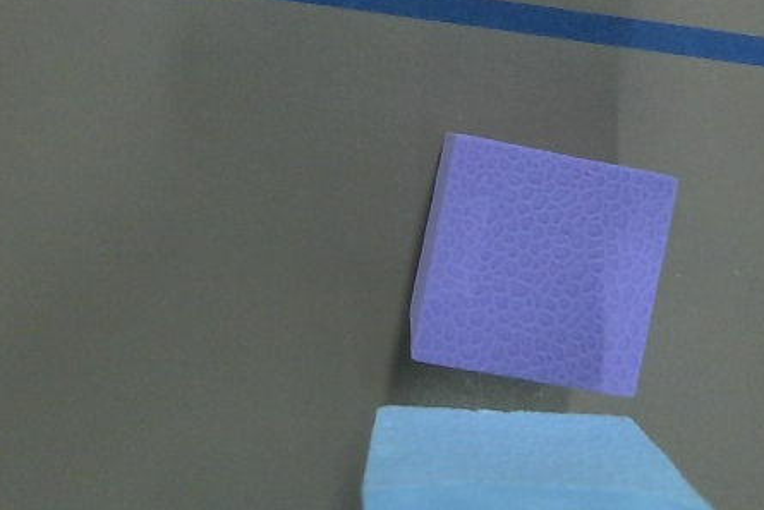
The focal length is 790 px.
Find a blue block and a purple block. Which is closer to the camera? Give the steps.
Blue block: at (466, 486), depth ≈ 13.9 cm
Purple block: at (546, 242), depth ≈ 20.7 cm
Comparison: 13.9 < 20.7
Closer: blue block
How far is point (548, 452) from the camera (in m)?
0.155
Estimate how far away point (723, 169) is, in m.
0.271
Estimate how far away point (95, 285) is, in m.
0.259
